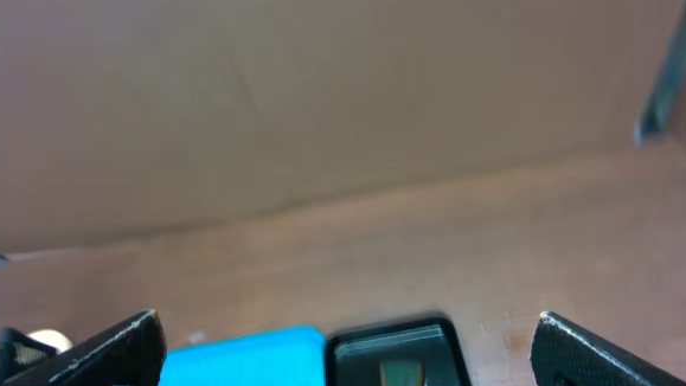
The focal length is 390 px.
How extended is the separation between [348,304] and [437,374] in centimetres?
17.6

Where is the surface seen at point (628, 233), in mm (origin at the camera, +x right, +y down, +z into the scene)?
(454, 65, 602)

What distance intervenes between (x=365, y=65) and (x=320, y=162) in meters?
0.215

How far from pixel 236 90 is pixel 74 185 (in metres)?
0.403

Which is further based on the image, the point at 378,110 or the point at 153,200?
the point at 153,200

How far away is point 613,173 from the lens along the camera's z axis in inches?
27.23

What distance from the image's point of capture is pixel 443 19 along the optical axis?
55.4 centimetres

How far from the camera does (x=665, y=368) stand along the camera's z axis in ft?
1.528

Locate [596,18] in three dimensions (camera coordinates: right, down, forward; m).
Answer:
(0.379, -0.261, 0.565)

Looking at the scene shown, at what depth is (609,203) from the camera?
650 millimetres

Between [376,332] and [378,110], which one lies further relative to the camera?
[378,110]

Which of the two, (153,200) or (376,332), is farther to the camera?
(153,200)

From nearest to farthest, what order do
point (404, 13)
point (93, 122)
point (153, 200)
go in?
point (404, 13), point (93, 122), point (153, 200)

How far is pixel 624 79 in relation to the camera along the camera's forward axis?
2.111 ft

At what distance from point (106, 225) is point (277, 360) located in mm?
521

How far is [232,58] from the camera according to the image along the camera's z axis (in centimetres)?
57.7

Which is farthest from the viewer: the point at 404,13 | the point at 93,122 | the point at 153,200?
the point at 153,200

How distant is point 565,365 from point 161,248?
34.50 inches

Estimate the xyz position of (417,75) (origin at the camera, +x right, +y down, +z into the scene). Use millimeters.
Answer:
(120, -190, 616)

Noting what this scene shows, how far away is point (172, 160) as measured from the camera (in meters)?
0.714

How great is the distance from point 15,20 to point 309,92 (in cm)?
40.6

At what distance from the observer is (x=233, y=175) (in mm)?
751

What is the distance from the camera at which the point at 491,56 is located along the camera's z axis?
1.968 ft
